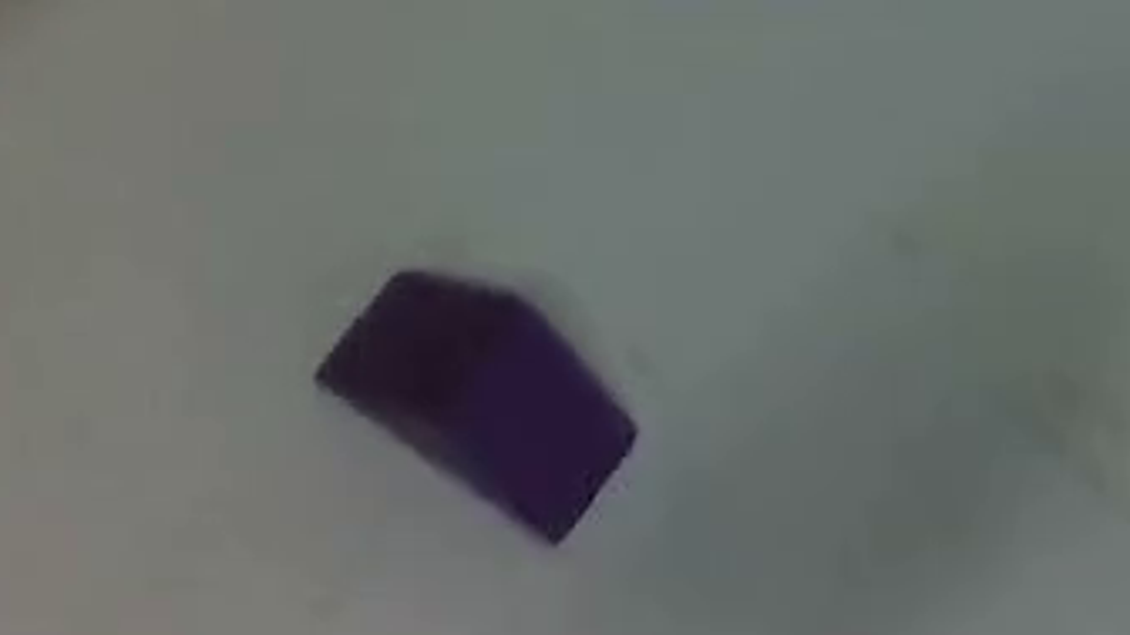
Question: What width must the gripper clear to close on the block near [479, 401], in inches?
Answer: About 1.4 in, judging by the image.

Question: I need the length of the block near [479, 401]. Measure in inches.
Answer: It's about 2.3 in long.

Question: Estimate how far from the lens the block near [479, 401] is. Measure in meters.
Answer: 0.371 m from the camera.

